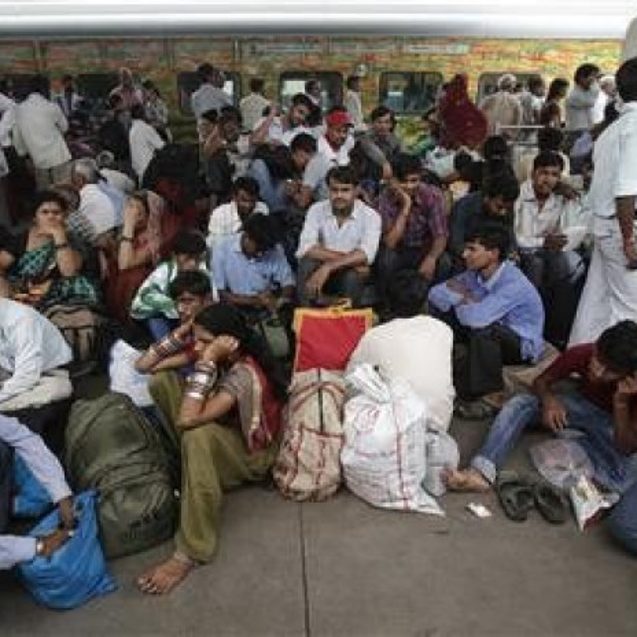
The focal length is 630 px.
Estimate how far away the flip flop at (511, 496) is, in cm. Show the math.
Endpoints: (513, 470), (513, 521)
Actual span ≈ 24.0 cm
Span in the image = 521 - 470 = 51 px
Distance = focal length * actual span / span in the image = 630 * 24.0 / 51 = 296.5 cm
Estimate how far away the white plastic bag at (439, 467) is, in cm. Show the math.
Endpoints: (440, 431), (436, 497)
Actual span ≈ 32.3 cm
Span in the image = sqrt((440 - 436)^2 + (497 - 431)^2) = 66 px
Distance = focal length * actual span / span in the image = 630 * 32.3 / 66 = 308.3 cm
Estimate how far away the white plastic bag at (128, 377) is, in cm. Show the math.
Endpoints: (123, 339), (133, 403)
Actual span ≈ 35.5 cm
Span in the image = sqrt((133 - 123)^2 + (403 - 339)^2) = 65 px
Distance = focal length * actual span / span in the image = 630 * 35.5 / 65 = 344.1 cm
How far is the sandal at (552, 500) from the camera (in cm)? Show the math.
Endpoints: (534, 484), (564, 522)
Actual span ≈ 22.7 cm
Span in the image = sqrt((564 - 534)^2 + (522 - 484)^2) = 48 px
Distance = focal length * actual span / span in the image = 630 * 22.7 / 48 = 297.9 cm
